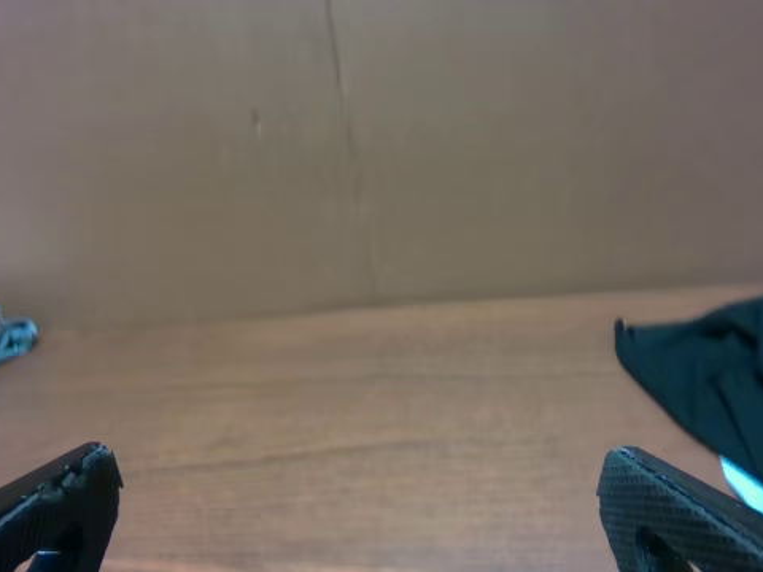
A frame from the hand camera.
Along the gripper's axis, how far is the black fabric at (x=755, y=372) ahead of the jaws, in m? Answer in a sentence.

The black fabric at (x=755, y=372) is 0.26 metres ahead.

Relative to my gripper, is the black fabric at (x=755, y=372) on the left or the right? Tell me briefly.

right

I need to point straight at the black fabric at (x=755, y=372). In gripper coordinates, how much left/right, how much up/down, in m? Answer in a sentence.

Go 0.31 metres to the right and 0.16 metres down.

